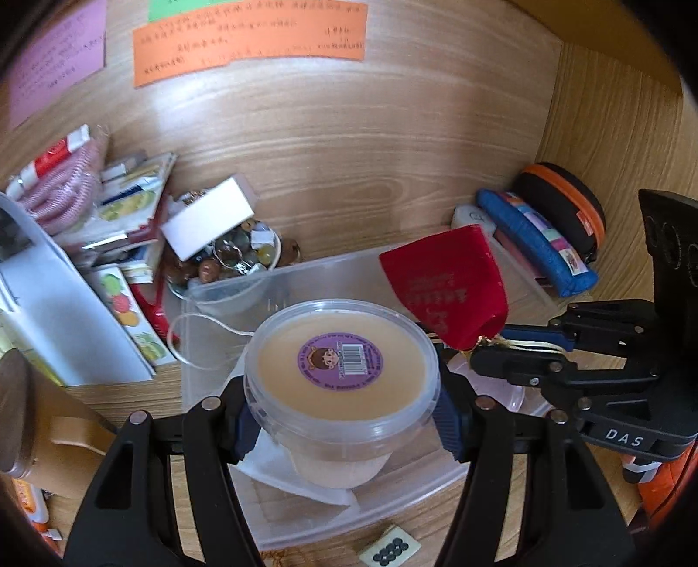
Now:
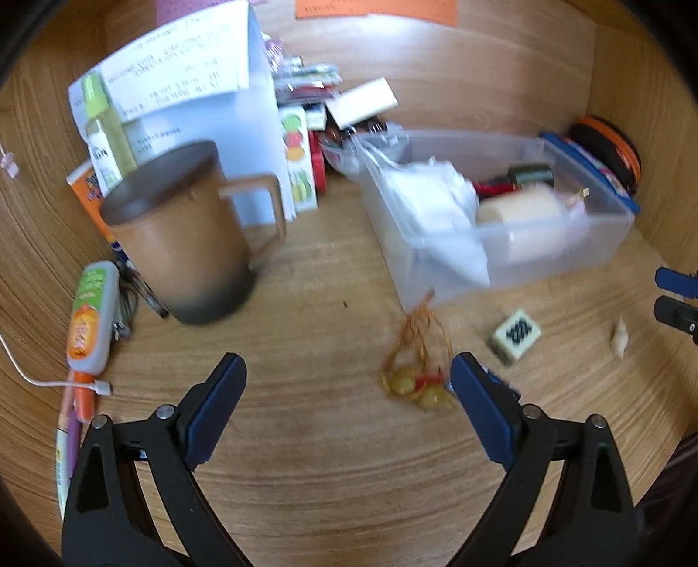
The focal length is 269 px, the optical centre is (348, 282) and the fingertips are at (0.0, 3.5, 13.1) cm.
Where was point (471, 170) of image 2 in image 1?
[366, 295]
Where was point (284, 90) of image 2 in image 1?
[86, 250]
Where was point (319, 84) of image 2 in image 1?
[122, 233]
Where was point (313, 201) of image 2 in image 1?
[169, 357]
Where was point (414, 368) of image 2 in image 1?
out of view
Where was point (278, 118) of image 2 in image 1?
[93, 286]
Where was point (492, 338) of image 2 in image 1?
[357, 559]
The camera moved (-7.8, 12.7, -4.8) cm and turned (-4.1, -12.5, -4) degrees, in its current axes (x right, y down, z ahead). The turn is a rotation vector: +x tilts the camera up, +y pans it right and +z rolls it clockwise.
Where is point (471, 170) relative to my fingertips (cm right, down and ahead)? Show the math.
Match in image 1: (366, 295)
Lens distortion: too large to triangulate
Depth by eye ≈ 26.8 cm
Right of the camera ≈ 14.3 cm
Down from the camera ≈ -13.1 cm
From the fingertips = (right, down, depth) - fingertips = (14.3, -13.1, 26.8) - (0.0, 3.5, 13.1) = (14.3, -16.6, 13.7) cm
Between the fingers? no
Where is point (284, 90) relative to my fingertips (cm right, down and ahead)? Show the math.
Match in image 1: (86, 250)
Lens distortion: too large to triangulate
Depth by eye ≈ 18.5 cm
Right of the camera ≈ -5.6 cm
Down from the camera ≈ -16.8 cm
From the fingertips = (right, down, depth) - fingertips = (-5.6, -16.8, 18.5) - (0.0, 3.5, 13.1) = (-5.6, -20.3, 5.4) cm
Between the fingers? no
